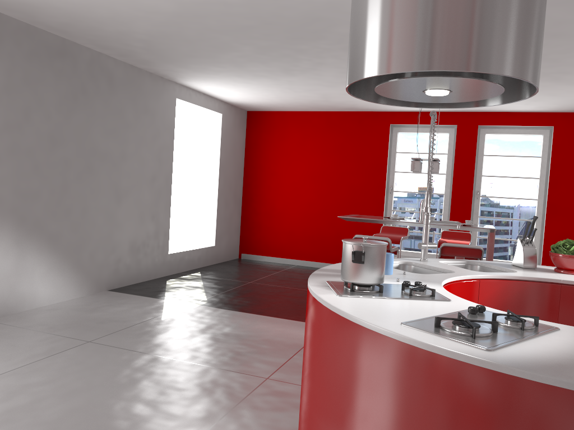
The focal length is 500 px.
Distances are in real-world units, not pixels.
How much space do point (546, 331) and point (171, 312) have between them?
3888 millimetres

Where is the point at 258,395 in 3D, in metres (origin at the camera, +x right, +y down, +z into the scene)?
(-0.17, 1.11, 3.07)

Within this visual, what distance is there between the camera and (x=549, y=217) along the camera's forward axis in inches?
279

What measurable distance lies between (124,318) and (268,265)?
3.82 metres

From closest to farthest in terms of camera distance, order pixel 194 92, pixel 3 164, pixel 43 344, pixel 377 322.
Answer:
pixel 377 322 < pixel 43 344 < pixel 3 164 < pixel 194 92

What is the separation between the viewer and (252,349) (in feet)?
12.8

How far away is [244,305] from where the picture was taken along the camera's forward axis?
17.5ft

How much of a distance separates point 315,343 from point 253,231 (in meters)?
6.85

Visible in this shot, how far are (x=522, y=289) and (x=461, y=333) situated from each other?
4.99 ft

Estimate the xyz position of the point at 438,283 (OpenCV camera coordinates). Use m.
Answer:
(0.71, 0.32, 2.33)

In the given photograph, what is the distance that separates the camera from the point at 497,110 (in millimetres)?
7139

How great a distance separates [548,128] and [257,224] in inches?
188

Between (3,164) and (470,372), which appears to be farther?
(3,164)

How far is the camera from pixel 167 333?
13.8 ft

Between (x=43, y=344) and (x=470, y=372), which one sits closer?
(x=470, y=372)

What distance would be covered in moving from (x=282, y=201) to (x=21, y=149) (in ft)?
15.4

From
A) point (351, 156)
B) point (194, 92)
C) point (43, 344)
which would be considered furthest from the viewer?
point (351, 156)

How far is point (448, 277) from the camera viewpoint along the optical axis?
99.1 inches

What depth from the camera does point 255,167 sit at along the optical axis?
8.66 m

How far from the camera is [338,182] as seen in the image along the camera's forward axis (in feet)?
26.8

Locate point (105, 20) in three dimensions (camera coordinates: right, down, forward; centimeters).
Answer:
(-153, -164, 420)

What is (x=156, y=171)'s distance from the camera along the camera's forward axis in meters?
6.36

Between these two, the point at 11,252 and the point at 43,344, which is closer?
the point at 43,344
